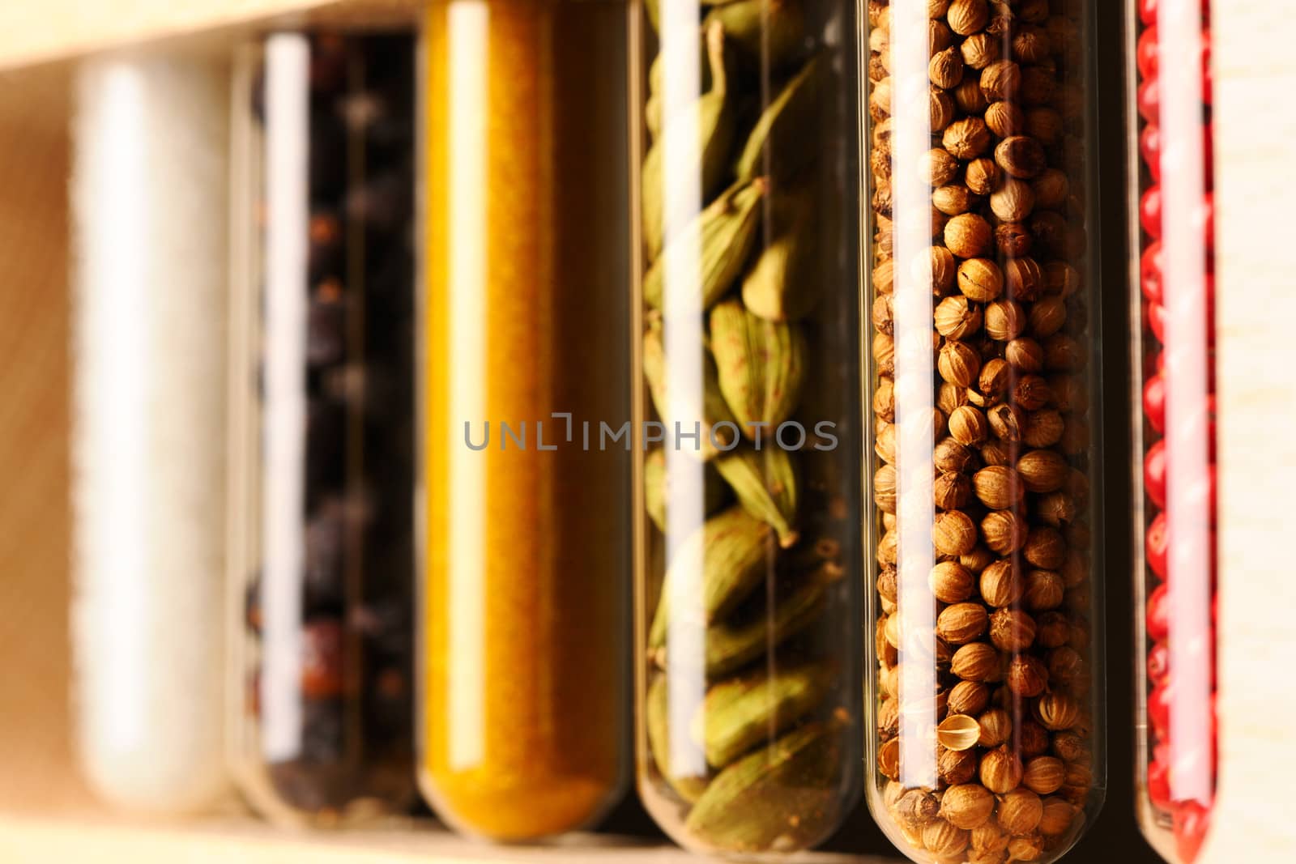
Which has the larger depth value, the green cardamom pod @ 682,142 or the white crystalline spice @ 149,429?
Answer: white crystalline spice
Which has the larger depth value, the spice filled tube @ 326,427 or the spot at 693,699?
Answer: spice filled tube @ 326,427
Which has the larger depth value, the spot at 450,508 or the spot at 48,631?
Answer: spot at 48,631
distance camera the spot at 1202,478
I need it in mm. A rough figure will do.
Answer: 168
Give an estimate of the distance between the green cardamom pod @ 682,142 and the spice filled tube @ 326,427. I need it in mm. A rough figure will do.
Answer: 51
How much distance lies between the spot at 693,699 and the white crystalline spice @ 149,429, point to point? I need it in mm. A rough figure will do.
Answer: 69
